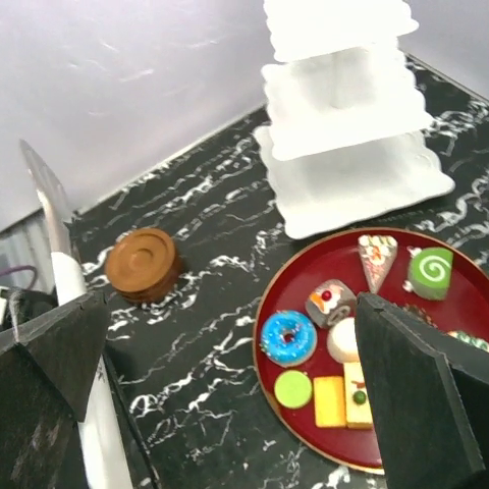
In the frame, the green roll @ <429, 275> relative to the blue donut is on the right.
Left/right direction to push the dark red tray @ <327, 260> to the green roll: right.
